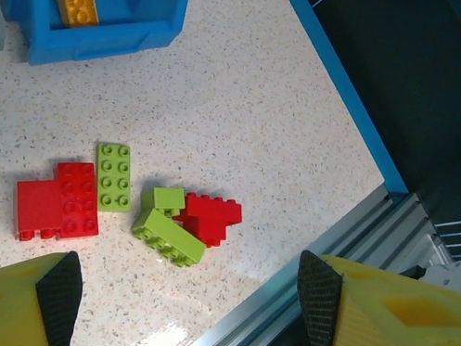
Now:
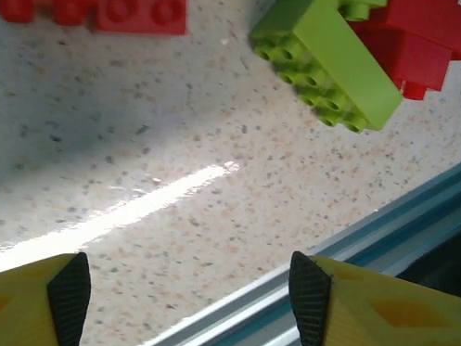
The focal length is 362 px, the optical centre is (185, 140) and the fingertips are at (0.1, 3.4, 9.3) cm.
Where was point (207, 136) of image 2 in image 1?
[117, 283]
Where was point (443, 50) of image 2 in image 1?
[221, 221]
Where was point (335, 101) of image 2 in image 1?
[173, 253]
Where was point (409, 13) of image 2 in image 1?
[198, 209]
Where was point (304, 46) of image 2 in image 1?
[151, 231]
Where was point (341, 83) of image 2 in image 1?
[173, 244]
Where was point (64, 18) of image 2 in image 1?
[45, 235]
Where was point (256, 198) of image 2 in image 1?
[149, 315]
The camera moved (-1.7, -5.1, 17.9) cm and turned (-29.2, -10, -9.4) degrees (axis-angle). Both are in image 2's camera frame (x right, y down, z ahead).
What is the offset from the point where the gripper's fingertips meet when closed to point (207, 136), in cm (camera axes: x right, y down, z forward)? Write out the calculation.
Match in image 1: (117, 283)
Lens distortion: small
Without the rotation = (117, 283) rotated by (29.2, 10, 9.4) degrees = (178, 84)
Disparity in y = 84 - 136 = -52 px
Pixels from centre = 84 - 140 = -56 px
Depth = (focal length * move down - pixels from centre * move ahead) / disparity = (362 * (-5.1) - (-56) * 17.9) / (-52) = (-1846.2 - (-1002.4)) / (-52) = -843.8 / (-52) = 16.2 cm
Right of the camera = (x - centre x) * depth / focal length = (207 - 185) * 16.2 / 362 = 1.0 cm
Down from the camera = (y - centre y) * depth / focal length = (136 - 140) * 16.2 / 362 = -0.2 cm
Offset = (right, down, depth) - fingertips = (1.0, -0.2, 16.2) - (0.1, 3.4, 9.3) = (0.9, -3.6, 6.9) cm
Would the fingertips close on that exact spot? no
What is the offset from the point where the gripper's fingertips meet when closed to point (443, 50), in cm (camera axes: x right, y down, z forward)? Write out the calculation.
Match in image 1: (221, 221)
Lens distortion: small
Without the rotation = (221, 221) rotated by (29.2, 10, 9.4) degrees = (290, 43)
Disparity in x = 290 - 443 = -153 px
Pixels from centre = 290 - 185 = 105 px
Depth = (focal length * move right - pixels from centre * move ahead) / disparity = (362 * (-1.7) - 105 * 17.9) / (-153) = (-615.4 - 1879.5) / (-153) = -2494.9 / (-153) = 16.3 cm
Right of the camera ≈ 11.8 cm
Down from the camera ≈ -4.1 cm
Offset = (right, down, depth) - fingertips = (11.8, -4.1, 16.3) - (0.1, 3.4, 9.3) = (11.7, -7.5, 7.0) cm
Would the fingertips close on that exact spot? no
